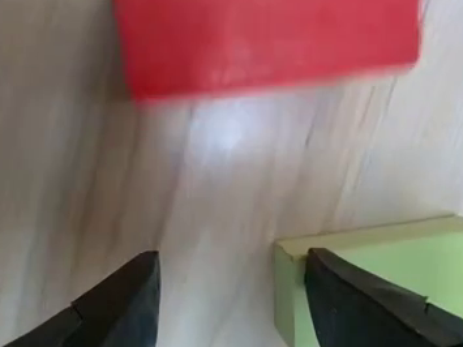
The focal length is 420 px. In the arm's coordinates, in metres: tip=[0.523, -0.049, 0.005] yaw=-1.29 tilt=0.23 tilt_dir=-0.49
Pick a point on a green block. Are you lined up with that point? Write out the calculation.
Green block: pixel (445, 269)
Going straight down, the gripper lands at: (235, 268)
Error right in the picture: about 0.052 m
Error up in the picture: about 0.001 m
Picture right, in the arm's axes = (cos(yaw), sin(yaw)) = (cos(-1.29), sin(-1.29)) = (0.277, -0.961)
Picture up, in the arm's axes = (-sin(yaw), cos(yaw)) = (0.961, 0.277)
Move = error right * picture right + error up * picture up = 0.052 * (0.277, -0.961) + 0.001 * (0.961, 0.277) = (0.015, -0.050) m
New position = tip + move = (0.523, -0.049) + (0.015, -0.050) = (0.538, -0.099) m
Distance to move = sqrt(0.015^2 + (-0.050)^2) = 0.052 m
Lined up (within 0.02 m)? 0.052 >= 0.02, so no
